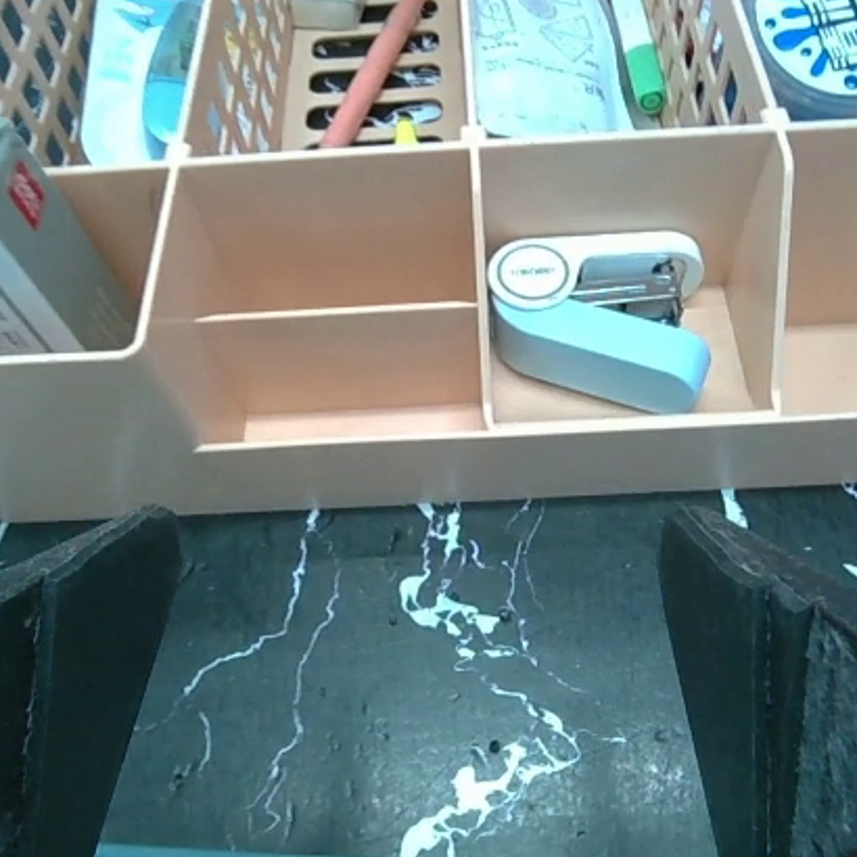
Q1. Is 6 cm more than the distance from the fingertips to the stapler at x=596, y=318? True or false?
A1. false

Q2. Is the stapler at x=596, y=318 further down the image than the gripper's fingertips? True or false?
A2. false

